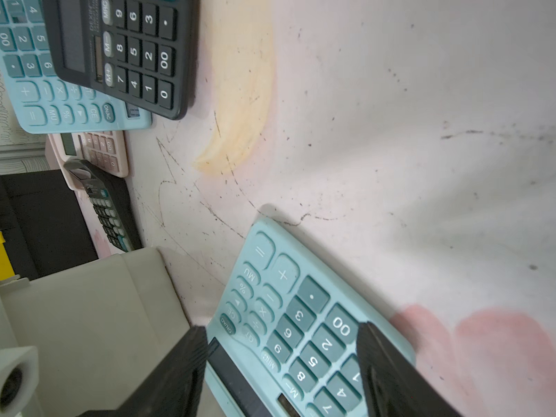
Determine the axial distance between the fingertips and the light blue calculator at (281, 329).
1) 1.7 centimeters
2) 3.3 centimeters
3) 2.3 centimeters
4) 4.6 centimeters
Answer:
4
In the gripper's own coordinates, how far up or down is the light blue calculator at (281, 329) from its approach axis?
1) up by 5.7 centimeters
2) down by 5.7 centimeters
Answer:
2
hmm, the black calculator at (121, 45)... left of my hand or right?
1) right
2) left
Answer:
2
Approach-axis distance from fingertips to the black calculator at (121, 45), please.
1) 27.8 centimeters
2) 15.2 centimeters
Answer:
2
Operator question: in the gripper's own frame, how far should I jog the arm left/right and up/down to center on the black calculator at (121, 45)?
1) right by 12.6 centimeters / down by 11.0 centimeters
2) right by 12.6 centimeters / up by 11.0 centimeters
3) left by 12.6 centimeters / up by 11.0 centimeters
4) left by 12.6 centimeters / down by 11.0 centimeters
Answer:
3
